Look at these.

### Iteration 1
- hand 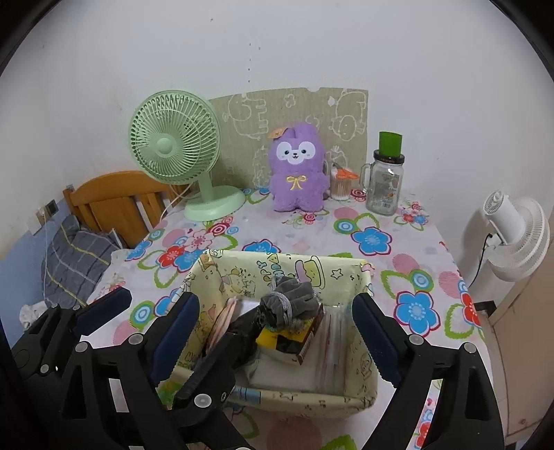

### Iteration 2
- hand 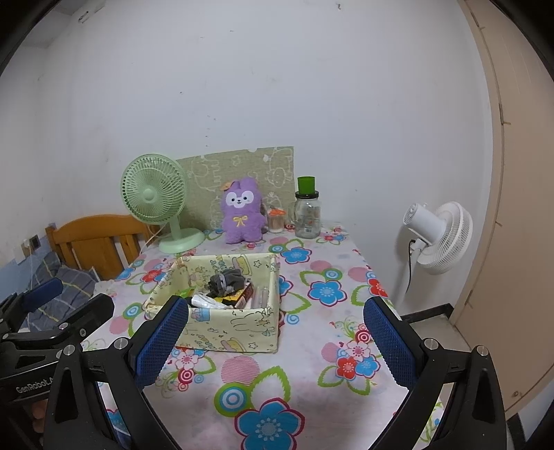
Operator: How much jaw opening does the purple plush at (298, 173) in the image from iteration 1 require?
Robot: 12 centimeters
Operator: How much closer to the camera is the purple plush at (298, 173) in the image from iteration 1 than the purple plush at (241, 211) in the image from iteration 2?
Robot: 20 centimeters
